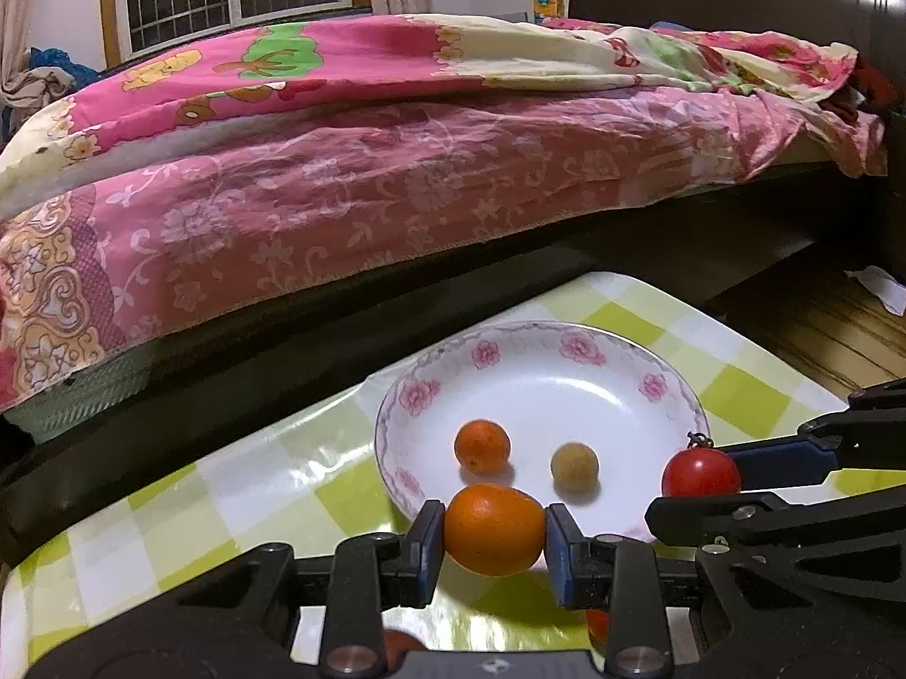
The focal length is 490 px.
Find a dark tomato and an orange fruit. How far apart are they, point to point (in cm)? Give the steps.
Dark tomato: pixel (697, 469), depth ≈ 15.7 cm
Orange fruit: pixel (492, 525), depth ≈ 13.8 cm
Gap across the image ≈ 7.1 cm
Depth gap = 15.7 - 13.8 = 1.9 cm
Straight-line distance = √(gap across the image² + depth gap²) = √(7.1² + 1.9²) = 7.3 cm
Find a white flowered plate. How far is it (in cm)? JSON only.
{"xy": [555, 383], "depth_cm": 31.5}
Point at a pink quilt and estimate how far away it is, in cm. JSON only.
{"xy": [199, 226], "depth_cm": 23.8}
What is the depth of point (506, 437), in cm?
25.9
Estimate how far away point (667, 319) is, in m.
0.38
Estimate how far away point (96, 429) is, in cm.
23.2
